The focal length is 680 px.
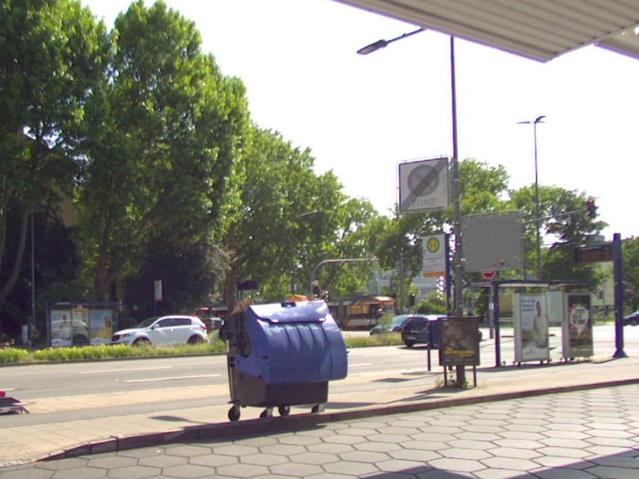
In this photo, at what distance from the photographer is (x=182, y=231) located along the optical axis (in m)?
43.1

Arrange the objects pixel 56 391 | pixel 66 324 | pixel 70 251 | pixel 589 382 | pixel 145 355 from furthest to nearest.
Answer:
pixel 70 251 → pixel 66 324 → pixel 145 355 → pixel 56 391 → pixel 589 382

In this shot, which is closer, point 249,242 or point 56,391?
point 56,391

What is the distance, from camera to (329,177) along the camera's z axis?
65.6m

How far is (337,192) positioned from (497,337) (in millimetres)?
48350

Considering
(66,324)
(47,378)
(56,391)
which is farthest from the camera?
(66,324)

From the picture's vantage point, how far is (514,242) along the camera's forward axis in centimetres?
1360

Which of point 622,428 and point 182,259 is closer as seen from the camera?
point 622,428

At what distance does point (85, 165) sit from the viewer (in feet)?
131

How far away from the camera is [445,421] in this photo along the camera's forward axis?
875 cm

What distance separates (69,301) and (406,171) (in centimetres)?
2901

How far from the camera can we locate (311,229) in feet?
209

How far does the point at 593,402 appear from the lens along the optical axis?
10493 mm

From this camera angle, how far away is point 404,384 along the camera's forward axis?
47.7 ft

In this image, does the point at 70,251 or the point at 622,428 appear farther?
the point at 70,251

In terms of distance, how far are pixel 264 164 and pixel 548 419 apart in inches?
2150

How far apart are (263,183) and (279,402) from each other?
50.5m

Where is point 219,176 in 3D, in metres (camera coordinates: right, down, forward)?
(-6.53, -3.99, 44.40)

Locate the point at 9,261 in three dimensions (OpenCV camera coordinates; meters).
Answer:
(-20.70, 1.28, 43.18)

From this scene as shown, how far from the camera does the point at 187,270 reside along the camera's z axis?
45356mm

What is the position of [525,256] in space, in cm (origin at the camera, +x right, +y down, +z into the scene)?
(371, 34, 1348)

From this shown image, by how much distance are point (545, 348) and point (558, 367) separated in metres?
1.49

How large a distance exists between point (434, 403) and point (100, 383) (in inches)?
403
